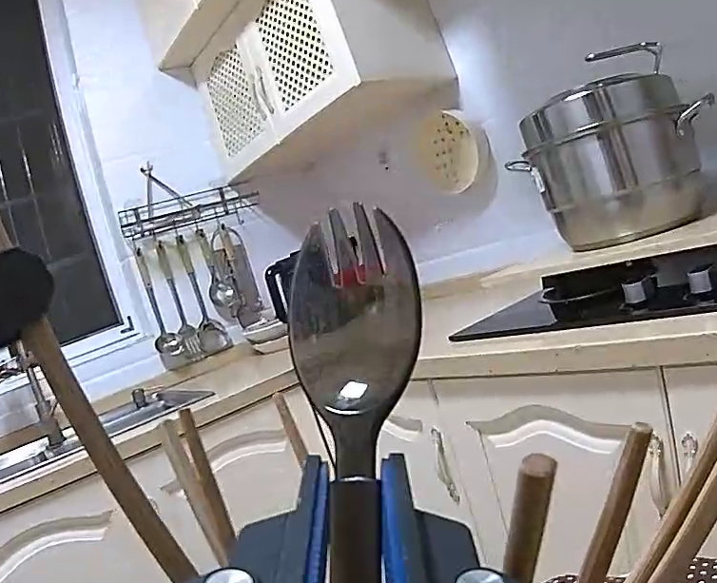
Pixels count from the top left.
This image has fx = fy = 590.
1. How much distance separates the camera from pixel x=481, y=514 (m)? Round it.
approx. 0.9 m
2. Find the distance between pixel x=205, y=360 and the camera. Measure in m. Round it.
approx. 1.7 m
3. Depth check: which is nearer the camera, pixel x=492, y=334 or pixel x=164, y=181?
pixel x=492, y=334
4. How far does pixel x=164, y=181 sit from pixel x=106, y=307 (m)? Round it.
approx. 0.4 m
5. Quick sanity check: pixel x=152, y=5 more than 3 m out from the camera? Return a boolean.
false
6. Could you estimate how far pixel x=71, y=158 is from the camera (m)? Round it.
approx. 1.6 m
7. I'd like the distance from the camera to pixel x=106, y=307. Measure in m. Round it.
approx. 1.7 m
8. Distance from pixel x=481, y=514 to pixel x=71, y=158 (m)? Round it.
approx. 1.5 m
